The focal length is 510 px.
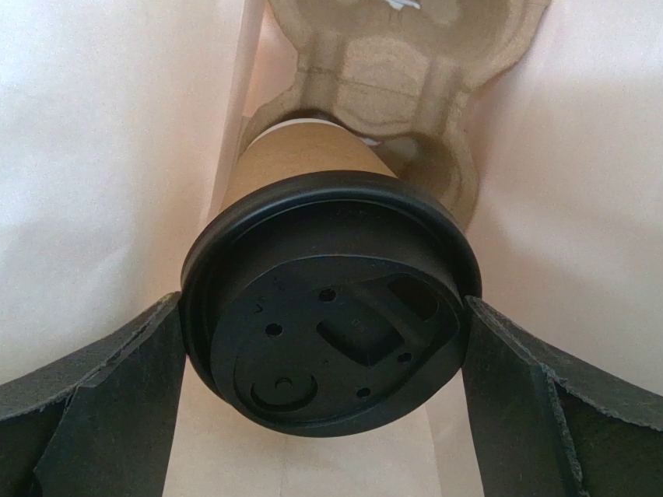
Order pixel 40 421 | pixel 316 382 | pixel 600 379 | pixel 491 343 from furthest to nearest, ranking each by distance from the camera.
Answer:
pixel 316 382 > pixel 491 343 > pixel 600 379 > pixel 40 421

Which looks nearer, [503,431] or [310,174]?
[503,431]

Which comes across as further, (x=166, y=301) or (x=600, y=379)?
(x=166, y=301)

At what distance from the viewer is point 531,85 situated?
23.1cm

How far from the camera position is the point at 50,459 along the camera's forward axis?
0.069 m

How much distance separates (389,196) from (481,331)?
4.0cm

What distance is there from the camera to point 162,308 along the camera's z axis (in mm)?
126

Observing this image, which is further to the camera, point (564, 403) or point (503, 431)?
point (503, 431)

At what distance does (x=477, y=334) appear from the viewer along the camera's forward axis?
0.415 feet

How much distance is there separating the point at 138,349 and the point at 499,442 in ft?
0.258

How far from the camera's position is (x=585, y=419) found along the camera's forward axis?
2.89 inches

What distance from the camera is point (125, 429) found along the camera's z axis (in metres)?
0.094

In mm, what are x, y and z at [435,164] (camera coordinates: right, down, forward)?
(53, -43, 257)

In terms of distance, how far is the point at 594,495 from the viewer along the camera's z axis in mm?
71

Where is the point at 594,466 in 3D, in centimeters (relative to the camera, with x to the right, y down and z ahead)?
(3.7, 3.1, 7.1)

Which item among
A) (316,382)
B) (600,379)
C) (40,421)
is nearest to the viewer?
(40,421)

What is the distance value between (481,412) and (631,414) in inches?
2.30

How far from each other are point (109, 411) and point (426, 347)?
0.083 m

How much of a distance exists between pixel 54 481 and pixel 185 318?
0.209 feet

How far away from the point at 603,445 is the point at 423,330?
67 mm

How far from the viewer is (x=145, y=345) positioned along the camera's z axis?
10.4 cm

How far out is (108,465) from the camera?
0.285ft

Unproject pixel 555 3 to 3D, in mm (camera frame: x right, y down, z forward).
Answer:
(95, -105, 213)
